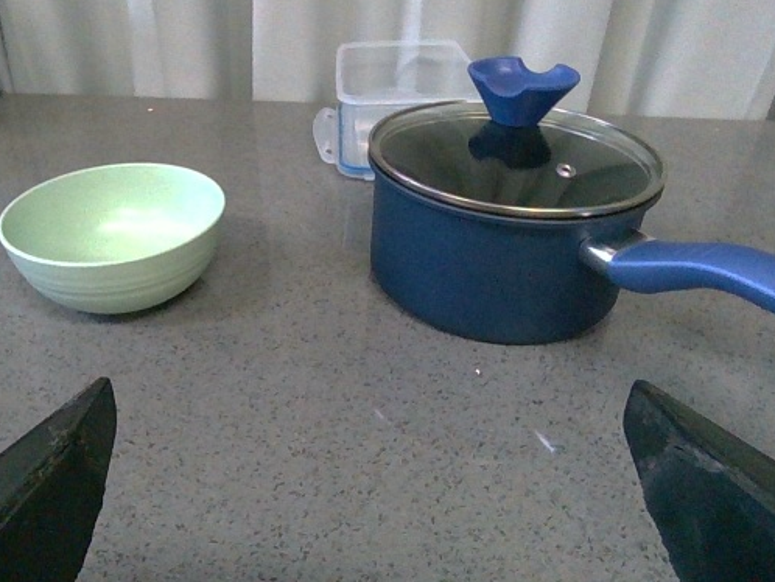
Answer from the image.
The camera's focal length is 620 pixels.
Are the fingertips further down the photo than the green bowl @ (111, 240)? yes
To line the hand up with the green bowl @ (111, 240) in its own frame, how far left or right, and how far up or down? 0.14 metres to the left, then 0.14 metres down
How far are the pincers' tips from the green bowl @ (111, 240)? 0.36 metres
